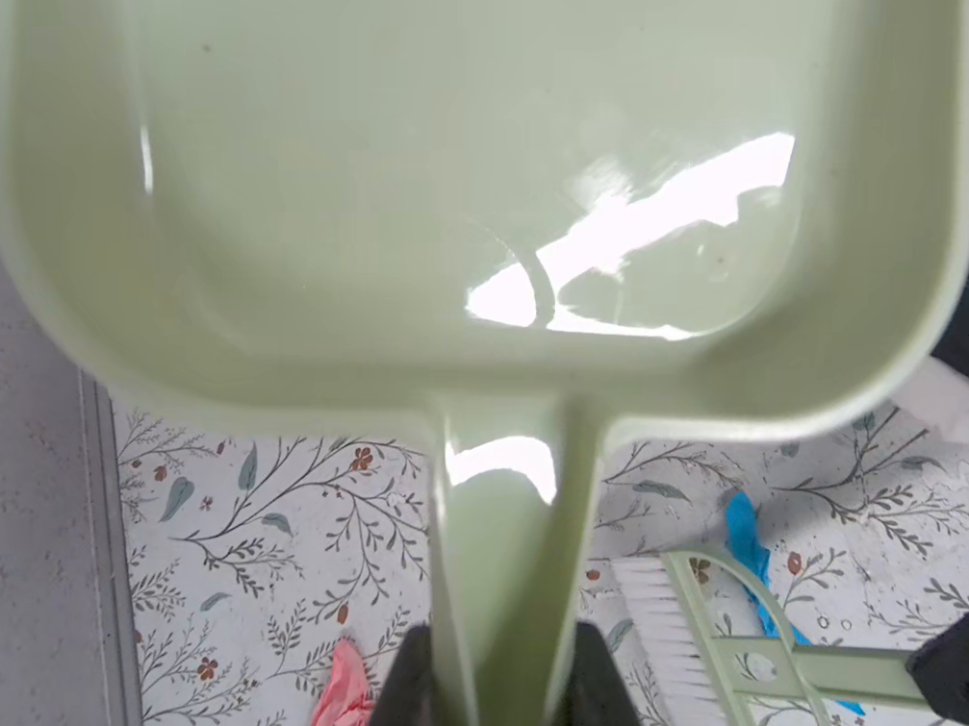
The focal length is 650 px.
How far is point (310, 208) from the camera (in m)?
0.094
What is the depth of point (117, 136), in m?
0.086
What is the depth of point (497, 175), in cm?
9.7
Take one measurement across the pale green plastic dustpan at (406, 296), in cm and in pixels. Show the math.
True span ≈ 10.9 cm
Opposite edges: (22, 296), (958, 296)
Span in pixels = 958 - 22 = 936 px
